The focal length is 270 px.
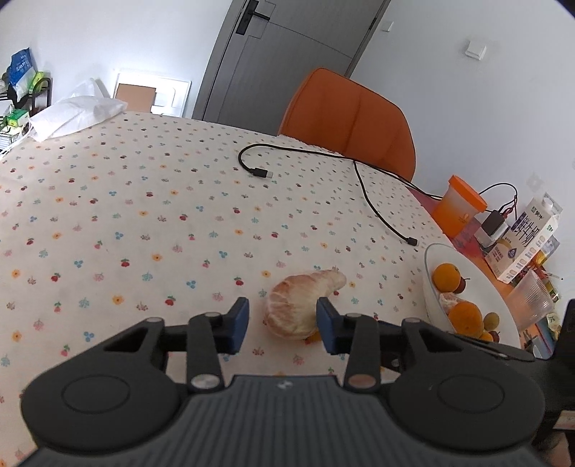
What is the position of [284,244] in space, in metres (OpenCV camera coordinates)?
(0.000, 0.004, 0.255)

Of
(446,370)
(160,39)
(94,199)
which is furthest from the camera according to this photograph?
(160,39)

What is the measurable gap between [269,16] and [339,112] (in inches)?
40.60

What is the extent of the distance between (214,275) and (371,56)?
172.4cm

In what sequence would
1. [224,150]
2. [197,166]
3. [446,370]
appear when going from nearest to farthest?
[446,370], [197,166], [224,150]

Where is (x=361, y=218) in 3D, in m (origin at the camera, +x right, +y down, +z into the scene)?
(0.106, -0.029, 0.356)

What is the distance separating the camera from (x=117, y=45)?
38.19 inches

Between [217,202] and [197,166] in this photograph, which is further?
[197,166]

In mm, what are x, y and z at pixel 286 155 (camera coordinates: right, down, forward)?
(5, -136, 418)

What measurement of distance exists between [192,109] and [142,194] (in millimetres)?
1474

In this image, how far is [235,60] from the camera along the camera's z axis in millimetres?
1269

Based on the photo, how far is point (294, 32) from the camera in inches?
48.15

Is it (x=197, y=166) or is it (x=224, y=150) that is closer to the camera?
(x=197, y=166)

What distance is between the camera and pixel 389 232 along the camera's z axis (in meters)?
0.363

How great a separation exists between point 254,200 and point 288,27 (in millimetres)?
1490

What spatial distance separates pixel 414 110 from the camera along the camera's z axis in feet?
3.493

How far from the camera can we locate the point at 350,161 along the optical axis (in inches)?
21.18

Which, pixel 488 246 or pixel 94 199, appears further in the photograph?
pixel 488 246

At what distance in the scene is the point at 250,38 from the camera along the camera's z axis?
1.191 m

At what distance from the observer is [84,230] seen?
17.0cm

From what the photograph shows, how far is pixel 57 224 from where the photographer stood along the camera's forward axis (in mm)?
160

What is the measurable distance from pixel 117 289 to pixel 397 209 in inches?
17.23

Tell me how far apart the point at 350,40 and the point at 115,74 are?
1.452m
